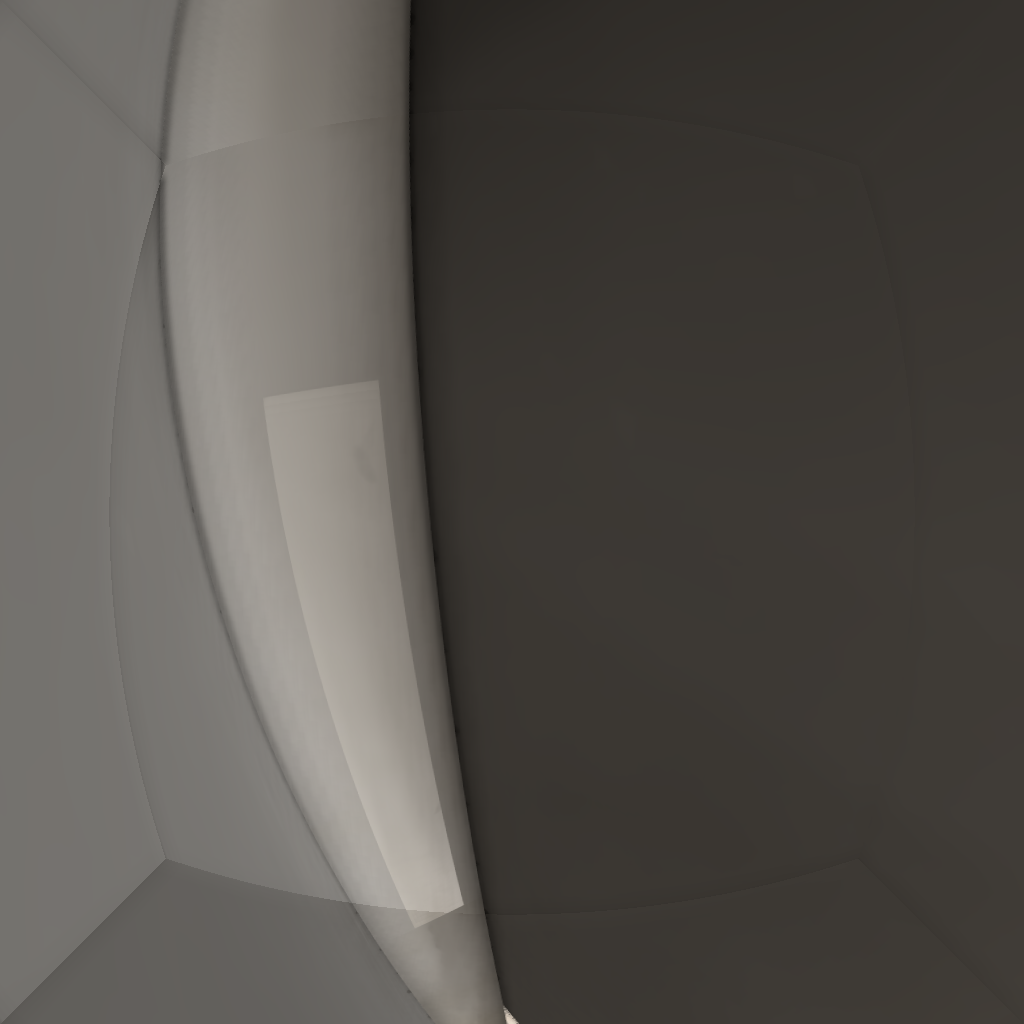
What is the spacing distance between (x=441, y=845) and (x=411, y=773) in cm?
10.6

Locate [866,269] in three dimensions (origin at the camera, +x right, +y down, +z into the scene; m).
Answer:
(0.068, -0.046, 0.074)

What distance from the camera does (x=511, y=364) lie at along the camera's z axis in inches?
7.10

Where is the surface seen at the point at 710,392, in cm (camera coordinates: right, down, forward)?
(4.8, -2.9, 11.4)

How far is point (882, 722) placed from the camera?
3.48 inches

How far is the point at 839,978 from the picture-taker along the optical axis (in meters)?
0.094

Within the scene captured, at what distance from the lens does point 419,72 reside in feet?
0.599

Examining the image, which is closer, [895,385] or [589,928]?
[895,385]

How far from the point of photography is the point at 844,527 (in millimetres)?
92

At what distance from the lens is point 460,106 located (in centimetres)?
16.5

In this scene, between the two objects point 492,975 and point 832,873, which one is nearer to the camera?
point 832,873

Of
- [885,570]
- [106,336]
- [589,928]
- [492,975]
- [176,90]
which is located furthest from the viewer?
[492,975]

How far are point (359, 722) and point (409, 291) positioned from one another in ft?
0.810

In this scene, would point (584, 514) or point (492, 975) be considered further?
point (492, 975)

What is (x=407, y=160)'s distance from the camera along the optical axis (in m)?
0.209

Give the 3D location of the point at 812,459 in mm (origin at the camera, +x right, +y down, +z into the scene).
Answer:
(64, -11, 96)

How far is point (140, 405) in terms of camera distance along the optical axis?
0.290 ft

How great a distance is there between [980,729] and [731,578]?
0.073 m

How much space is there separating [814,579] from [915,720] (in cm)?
4.2

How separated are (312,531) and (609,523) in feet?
0.504

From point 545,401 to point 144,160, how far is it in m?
0.151

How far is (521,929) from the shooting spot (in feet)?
1.151

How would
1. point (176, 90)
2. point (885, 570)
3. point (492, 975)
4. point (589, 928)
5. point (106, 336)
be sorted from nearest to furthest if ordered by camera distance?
1. point (106, 336)
2. point (885, 570)
3. point (176, 90)
4. point (589, 928)
5. point (492, 975)
